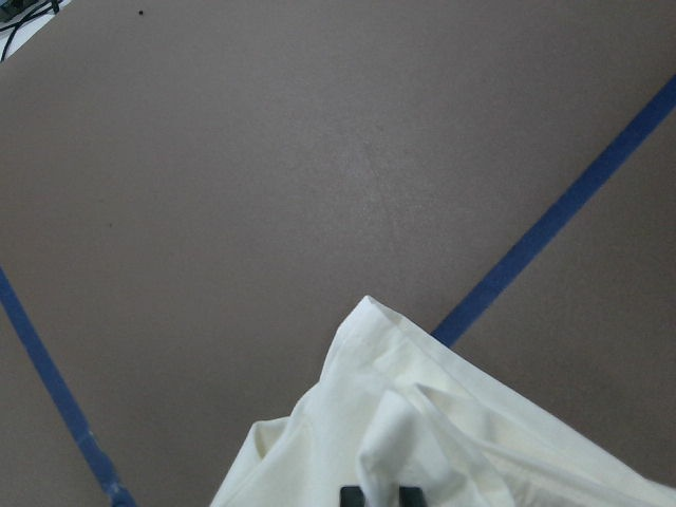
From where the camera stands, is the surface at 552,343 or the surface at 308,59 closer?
The surface at 552,343.
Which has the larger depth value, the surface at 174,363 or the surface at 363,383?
The surface at 174,363.
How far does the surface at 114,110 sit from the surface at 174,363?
About 18.9 cm.
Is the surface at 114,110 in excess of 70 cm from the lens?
Nope.
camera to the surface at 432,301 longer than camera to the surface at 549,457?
Yep.
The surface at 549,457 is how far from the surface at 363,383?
About 7.2 cm.
